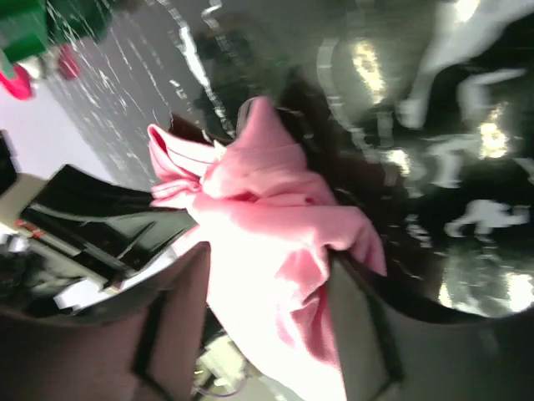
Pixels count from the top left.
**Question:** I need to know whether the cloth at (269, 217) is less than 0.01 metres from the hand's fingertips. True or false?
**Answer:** false

